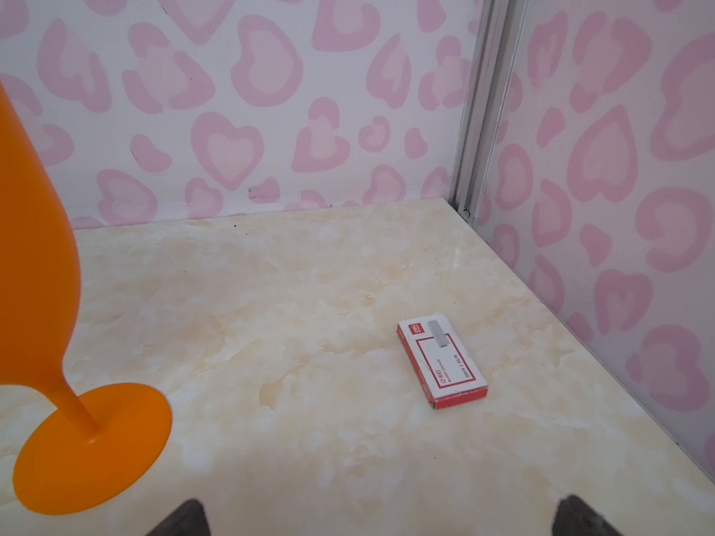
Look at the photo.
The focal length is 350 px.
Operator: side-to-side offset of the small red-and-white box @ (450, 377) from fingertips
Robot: 47 millimetres right
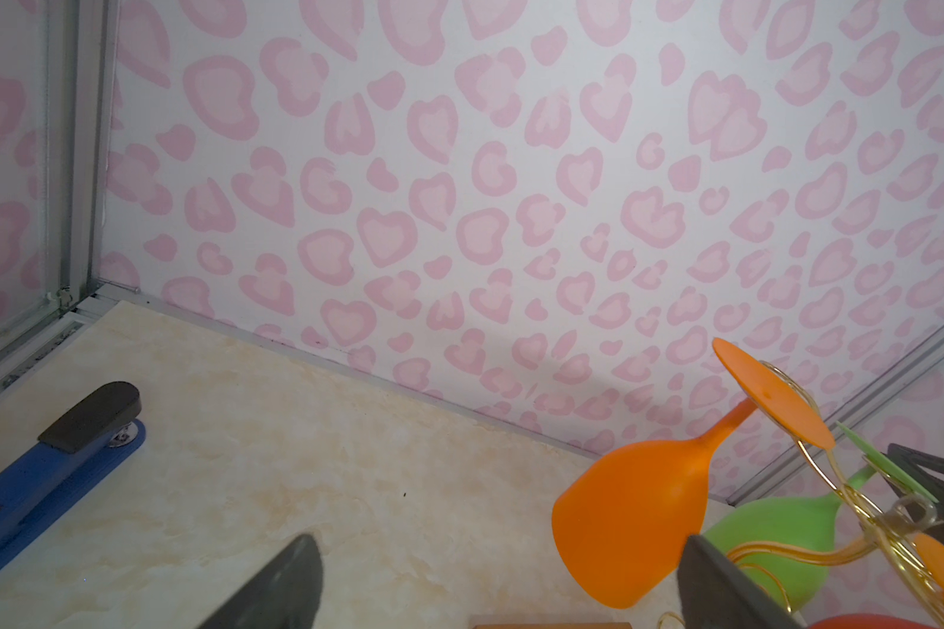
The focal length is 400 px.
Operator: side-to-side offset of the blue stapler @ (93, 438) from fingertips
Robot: 306 millimetres left
